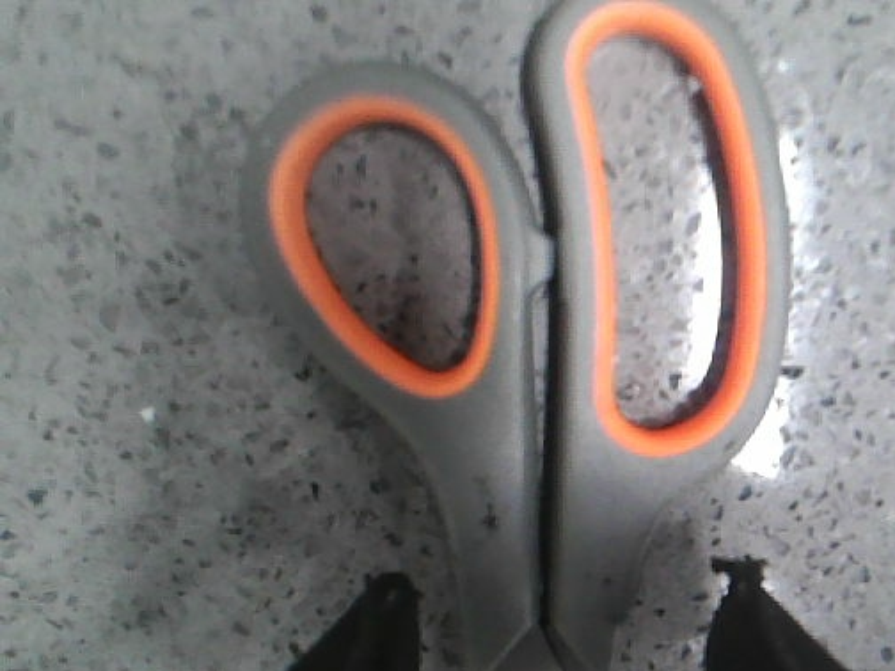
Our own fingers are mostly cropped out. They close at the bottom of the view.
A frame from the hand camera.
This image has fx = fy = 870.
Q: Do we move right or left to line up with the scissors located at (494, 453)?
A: Easy: left.
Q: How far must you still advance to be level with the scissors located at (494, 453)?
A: That'd be 2.0 cm.
